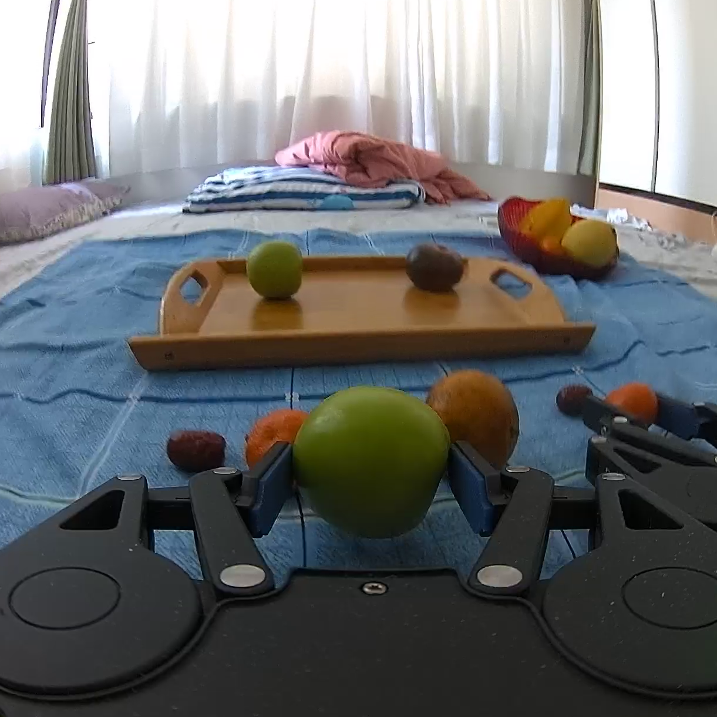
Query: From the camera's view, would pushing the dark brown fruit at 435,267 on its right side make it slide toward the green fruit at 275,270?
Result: yes
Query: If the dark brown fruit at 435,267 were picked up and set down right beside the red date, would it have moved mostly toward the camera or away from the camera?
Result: toward the camera
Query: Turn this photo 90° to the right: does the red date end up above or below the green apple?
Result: above
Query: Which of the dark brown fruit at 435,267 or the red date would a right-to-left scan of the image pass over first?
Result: the dark brown fruit
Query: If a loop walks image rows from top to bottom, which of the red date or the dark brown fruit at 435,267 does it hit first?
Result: the dark brown fruit
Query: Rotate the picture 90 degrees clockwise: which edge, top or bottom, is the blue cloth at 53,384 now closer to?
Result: top
